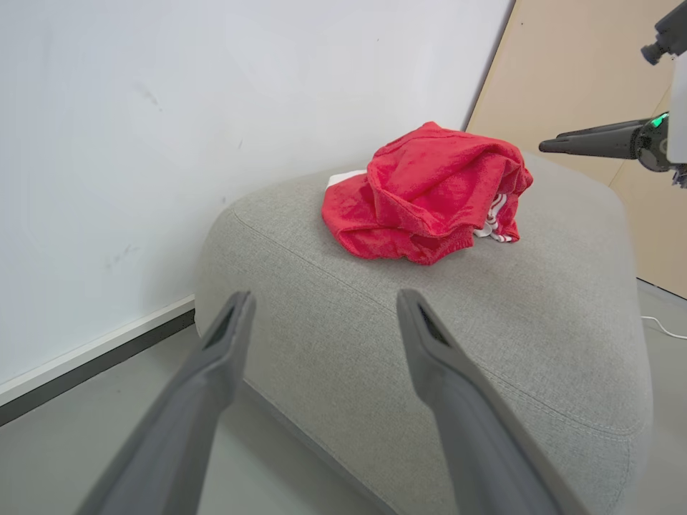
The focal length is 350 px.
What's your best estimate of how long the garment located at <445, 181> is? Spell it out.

twenty-two centimetres

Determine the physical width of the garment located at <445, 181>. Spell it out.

fifteen centimetres

